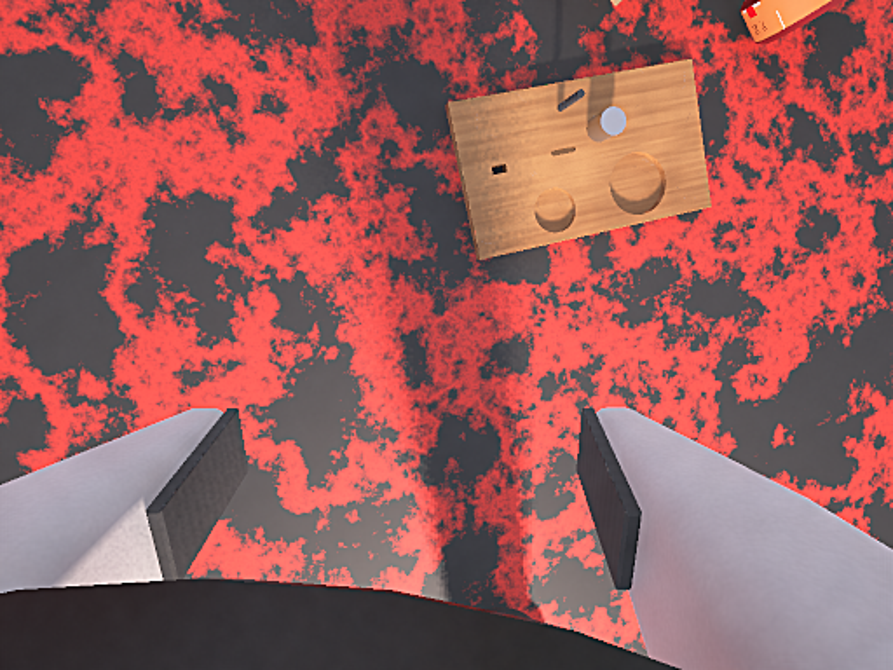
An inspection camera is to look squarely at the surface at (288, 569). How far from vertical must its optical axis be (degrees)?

0°

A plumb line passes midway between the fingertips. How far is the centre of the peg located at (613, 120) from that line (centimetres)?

23 centimeters

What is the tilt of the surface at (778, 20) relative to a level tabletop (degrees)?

79°

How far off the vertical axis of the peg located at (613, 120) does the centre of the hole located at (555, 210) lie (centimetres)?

7 centimeters

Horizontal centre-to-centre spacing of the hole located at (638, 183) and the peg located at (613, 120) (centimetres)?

5 centimeters

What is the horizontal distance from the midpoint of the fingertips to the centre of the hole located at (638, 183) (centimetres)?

24 centimeters

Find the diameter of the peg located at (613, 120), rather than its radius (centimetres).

2 centimeters

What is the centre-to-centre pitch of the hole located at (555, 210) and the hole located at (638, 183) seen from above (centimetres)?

7 centimeters

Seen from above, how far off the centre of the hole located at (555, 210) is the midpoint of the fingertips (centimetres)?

17 centimeters

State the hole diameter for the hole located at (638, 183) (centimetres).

5 centimeters

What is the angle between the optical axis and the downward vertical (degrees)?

13°

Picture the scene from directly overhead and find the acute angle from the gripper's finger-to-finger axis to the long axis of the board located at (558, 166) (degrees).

12°

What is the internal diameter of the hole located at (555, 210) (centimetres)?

3 centimeters

